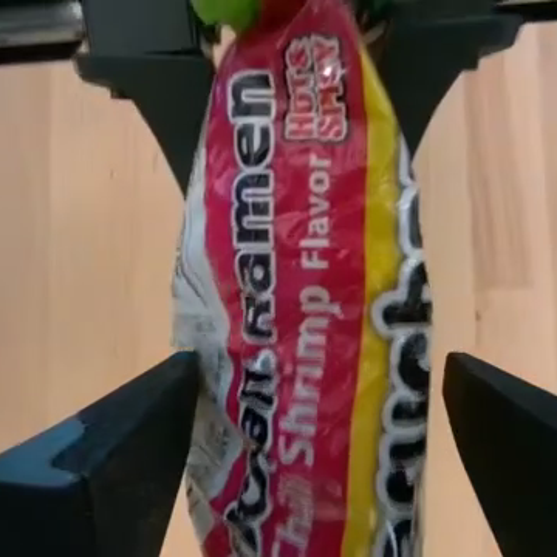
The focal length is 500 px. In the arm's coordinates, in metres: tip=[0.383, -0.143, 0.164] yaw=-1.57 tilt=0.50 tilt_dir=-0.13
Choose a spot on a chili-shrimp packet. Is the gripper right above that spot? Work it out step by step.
Chili-shrimp packet: pixel (307, 279)
Where the gripper would land: (318, 370)
Offset right in the image ~ -0.005 m
Offset up in the image ~ 0.017 m
Image right, in the arm's axes = (cos(yaw), sin(yaw)) = (cos(-1.57), sin(-1.57)) = (0.001, -1.000)
Image up, in the arm's axes = (-sin(yaw), cos(yaw)) = (1.000, 0.001)
Move = offset right * image right + offset up * image up = -0.005 * (0.001, -1.000) + 0.017 * (1.000, 0.001) = (0.017, 0.005) m
New position = tip + move = (0.383, -0.143) + (0.017, 0.005) = (0.400, -0.138) m
Distance to move = sqrt(0.017**2 + 0.005**2) = 0.018 m
Lined up (within 0.02 m)? 0.018 < 0.02, so yes
